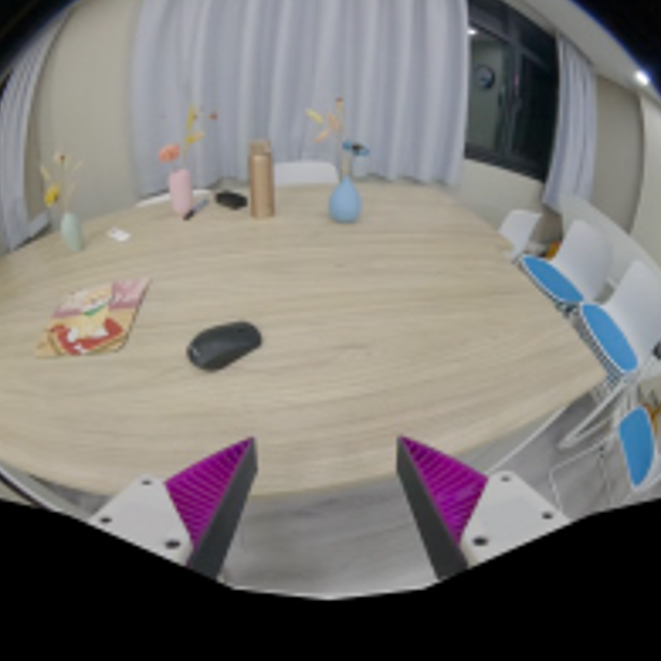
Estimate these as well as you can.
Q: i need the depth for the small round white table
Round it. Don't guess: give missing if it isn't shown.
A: missing
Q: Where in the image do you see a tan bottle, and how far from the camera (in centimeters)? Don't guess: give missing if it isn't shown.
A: 262,181, 68 cm
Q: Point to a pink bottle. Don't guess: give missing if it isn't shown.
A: 181,184
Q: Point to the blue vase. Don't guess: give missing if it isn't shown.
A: 347,194
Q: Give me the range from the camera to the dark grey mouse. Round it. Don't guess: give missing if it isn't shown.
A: approximately 38 cm
